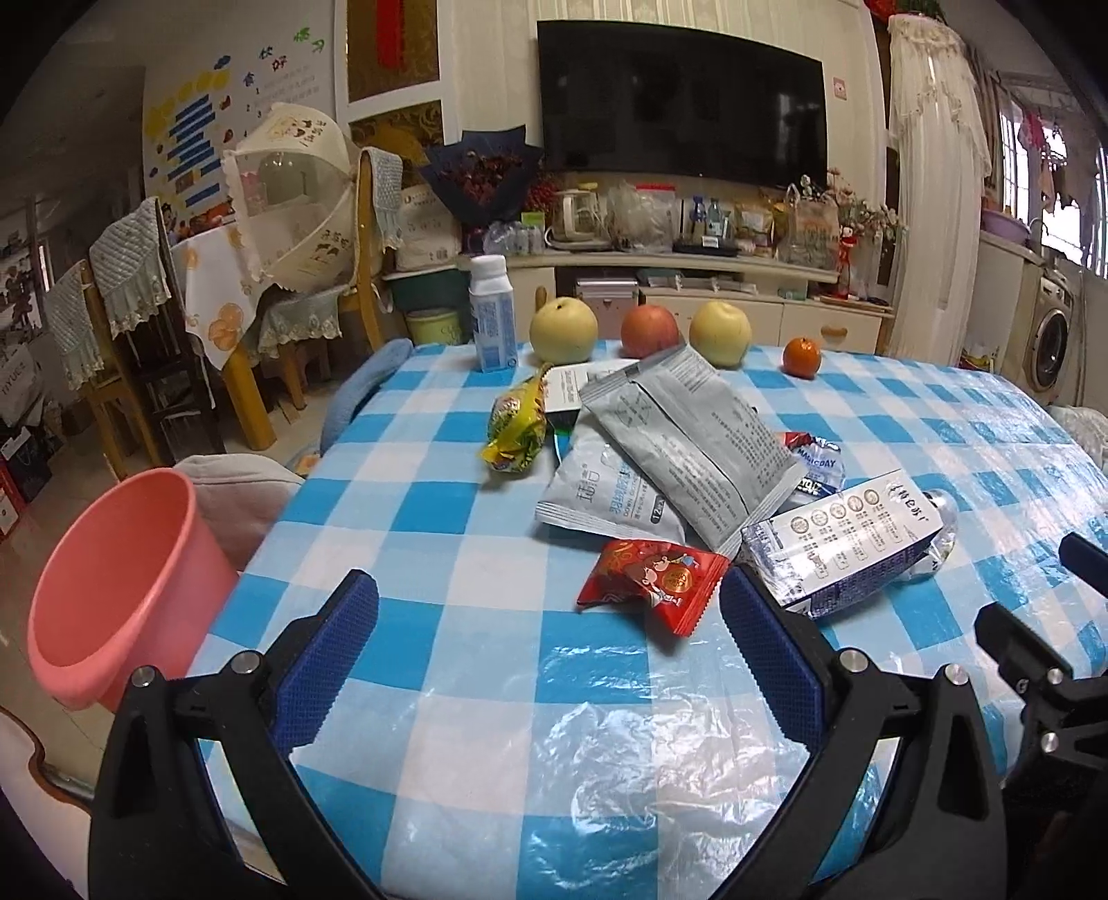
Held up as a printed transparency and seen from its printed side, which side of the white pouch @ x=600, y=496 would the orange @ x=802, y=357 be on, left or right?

Right

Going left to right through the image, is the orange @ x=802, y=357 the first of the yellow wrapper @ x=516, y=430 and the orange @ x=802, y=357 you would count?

No

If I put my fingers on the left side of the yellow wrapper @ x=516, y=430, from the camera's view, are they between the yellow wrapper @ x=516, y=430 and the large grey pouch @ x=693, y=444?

No

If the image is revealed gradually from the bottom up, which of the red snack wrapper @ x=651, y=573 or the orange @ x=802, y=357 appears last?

The orange

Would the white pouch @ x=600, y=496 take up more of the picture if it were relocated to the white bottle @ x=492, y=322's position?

No

